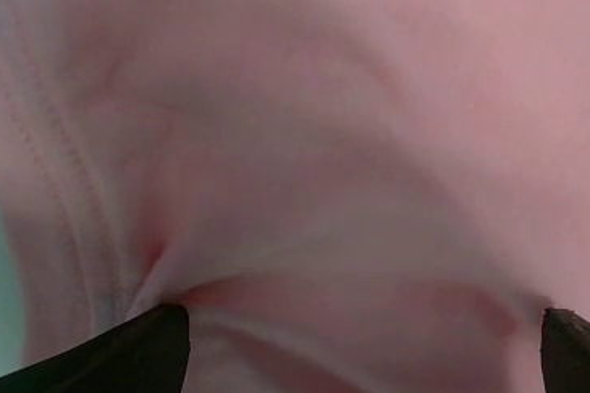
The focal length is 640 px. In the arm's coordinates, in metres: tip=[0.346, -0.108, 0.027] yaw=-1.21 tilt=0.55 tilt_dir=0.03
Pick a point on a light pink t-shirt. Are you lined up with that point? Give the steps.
Light pink t-shirt: at (366, 107)
Where the gripper would land: (355, 304)
Gap right in the picture ≈ 0.003 m
Gap up in the picture ≈ 0.049 m
Picture right, in the arm's axes = (cos(yaw), sin(yaw)) = (cos(-1.21), sin(-1.21)) = (0.353, -0.936)
Picture up, in the arm's axes = (-sin(yaw), cos(yaw)) = (0.936, 0.353)
Move = gap right * picture right + gap up * picture up = 0.003 * (0.353, -0.936) + 0.049 * (0.936, 0.353) = (0.047, 0.014) m
New position = tip + move = (0.346, -0.108) + (0.047, 0.014) = (0.393, -0.094) m
Length of the move = sqrt(0.047^2 + 0.014^2) = 0.049 m
Lined up (within 0.02 m)? 0.049 >= 0.02, so no
